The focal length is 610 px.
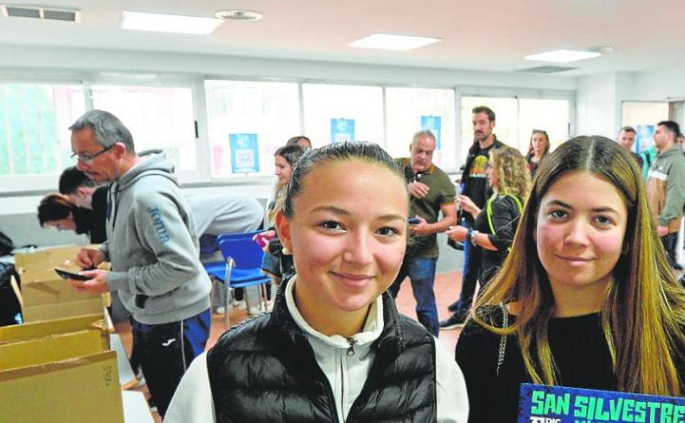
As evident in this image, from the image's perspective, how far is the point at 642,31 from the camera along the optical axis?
5.70 meters

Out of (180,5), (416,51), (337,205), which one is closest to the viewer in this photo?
(337,205)

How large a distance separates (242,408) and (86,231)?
13.5 ft

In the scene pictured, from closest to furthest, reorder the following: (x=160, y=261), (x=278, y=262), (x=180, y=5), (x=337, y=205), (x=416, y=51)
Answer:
1. (x=337, y=205)
2. (x=160, y=261)
3. (x=278, y=262)
4. (x=180, y=5)
5. (x=416, y=51)

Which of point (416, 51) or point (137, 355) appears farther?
point (416, 51)

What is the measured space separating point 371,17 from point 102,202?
2.52 m

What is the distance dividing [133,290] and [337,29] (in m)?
3.76

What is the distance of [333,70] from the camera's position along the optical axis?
8.47m

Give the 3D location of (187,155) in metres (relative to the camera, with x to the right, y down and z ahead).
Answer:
(-1.84, -0.66, 7.93)

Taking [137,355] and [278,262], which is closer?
[137,355]

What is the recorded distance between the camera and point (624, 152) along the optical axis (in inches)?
47.0

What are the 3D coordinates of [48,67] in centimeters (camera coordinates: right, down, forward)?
(-303, -148, 716)

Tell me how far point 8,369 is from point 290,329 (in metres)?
1.33

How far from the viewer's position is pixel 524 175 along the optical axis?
4.08 m

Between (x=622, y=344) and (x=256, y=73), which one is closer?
(x=622, y=344)

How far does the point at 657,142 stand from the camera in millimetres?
6529

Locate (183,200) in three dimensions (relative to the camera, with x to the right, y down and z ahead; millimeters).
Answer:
(-678, -41, 2830)

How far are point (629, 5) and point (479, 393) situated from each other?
14.2ft

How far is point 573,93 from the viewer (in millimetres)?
10512

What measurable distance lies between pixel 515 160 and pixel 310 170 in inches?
128

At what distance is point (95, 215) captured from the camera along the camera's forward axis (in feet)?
14.6

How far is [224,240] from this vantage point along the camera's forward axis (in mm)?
5458

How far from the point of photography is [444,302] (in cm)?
656
